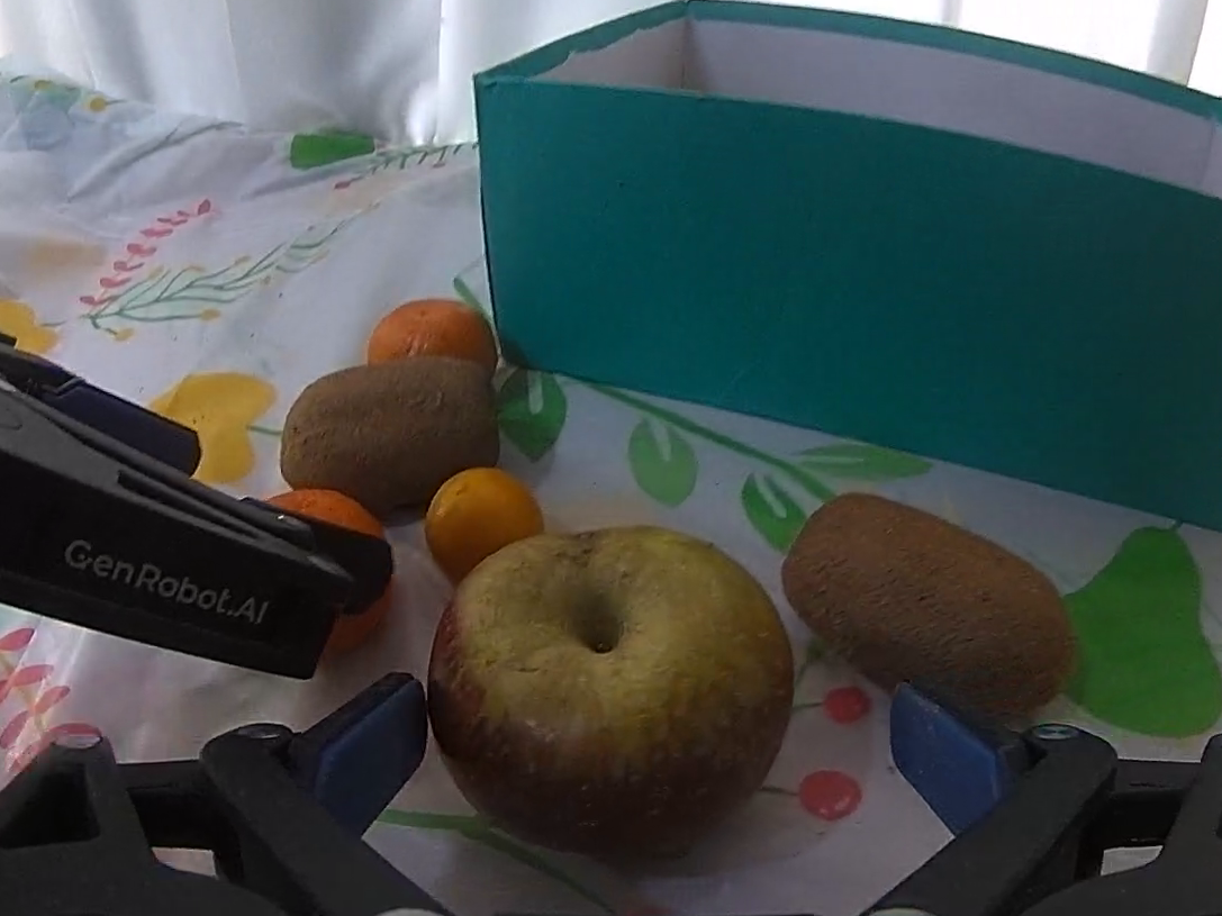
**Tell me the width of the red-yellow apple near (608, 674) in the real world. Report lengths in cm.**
6

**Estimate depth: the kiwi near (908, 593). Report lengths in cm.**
18

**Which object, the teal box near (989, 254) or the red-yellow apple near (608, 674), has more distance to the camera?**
teal box

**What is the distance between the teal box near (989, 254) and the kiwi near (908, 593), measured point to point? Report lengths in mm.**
99

